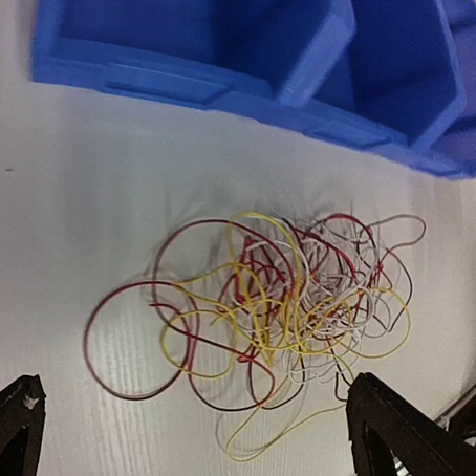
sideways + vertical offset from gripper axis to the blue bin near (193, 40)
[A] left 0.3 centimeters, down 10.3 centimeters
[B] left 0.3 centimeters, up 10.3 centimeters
B
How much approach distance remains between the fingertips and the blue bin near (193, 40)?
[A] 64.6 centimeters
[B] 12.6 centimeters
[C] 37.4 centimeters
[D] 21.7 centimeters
D
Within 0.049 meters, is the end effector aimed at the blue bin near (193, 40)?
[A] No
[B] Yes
A
